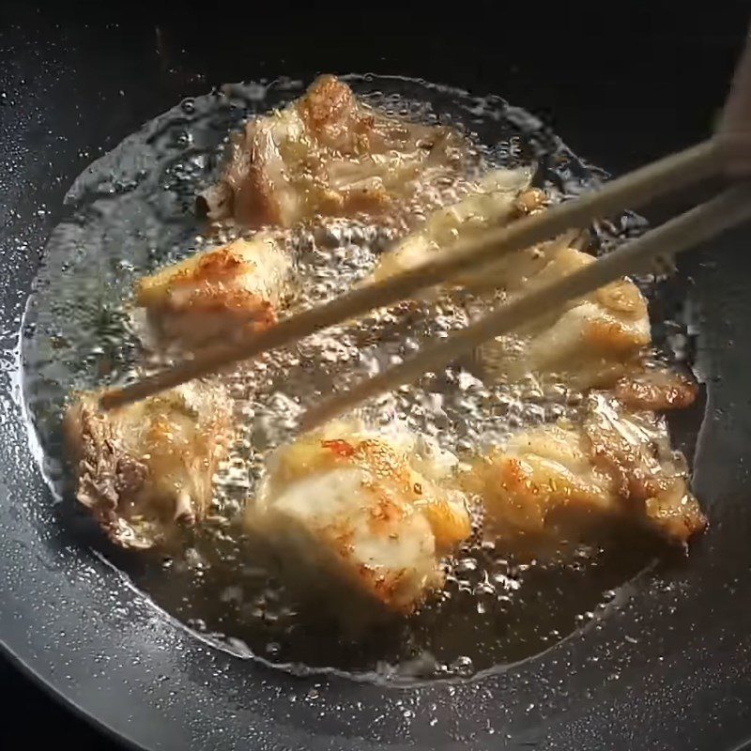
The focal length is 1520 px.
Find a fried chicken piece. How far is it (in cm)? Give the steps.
Position in the image: (325, 160)
Edges: (199, 197), (456, 135)
Span in pixels = sqrt((456 - 199)**2 + (197 - 135)**2) = 264 px
Actual span ~ 8.8 cm
Depth = focal length * actual span / span in pixels = 1520 * 8.8 / 264 = 50.7 cm
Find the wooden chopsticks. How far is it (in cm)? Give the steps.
Position in the image: (476, 258)
Edges: (105, 408), (739, 192)
Span in pixels = sqrt((739 - 105)**2 + (408 - 192)**2) = 670 px
Actual span ~ 16.1 cm
Depth = focal length * actual span / span in pixels = 1520 * 16.1 / 670 = 36.5 cm
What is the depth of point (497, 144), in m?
0.552
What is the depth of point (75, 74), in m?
0.536
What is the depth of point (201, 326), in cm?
46.7
